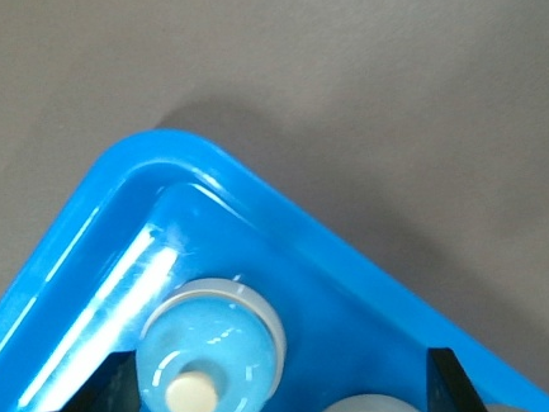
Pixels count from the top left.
Tell me the distance between the camera and the spot at pixel (167, 238). around 22.1 cm
does the camera sit more than 9 cm from the spot at pixel (282, 33) yes
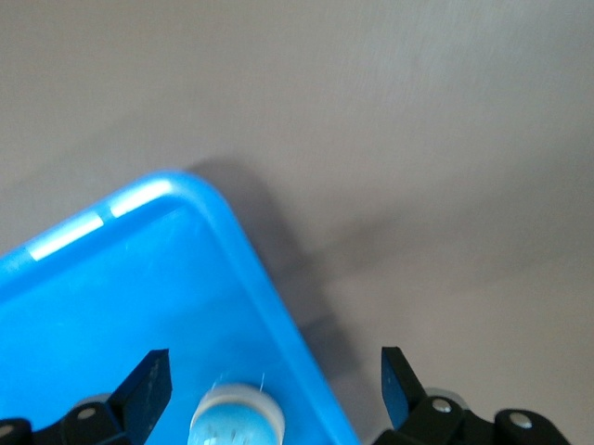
Tell me the distance between the camera and the spot at pixel (462, 116). around 19.5 cm
does the camera sit more than 13 cm from the spot at pixel (505, 19) yes
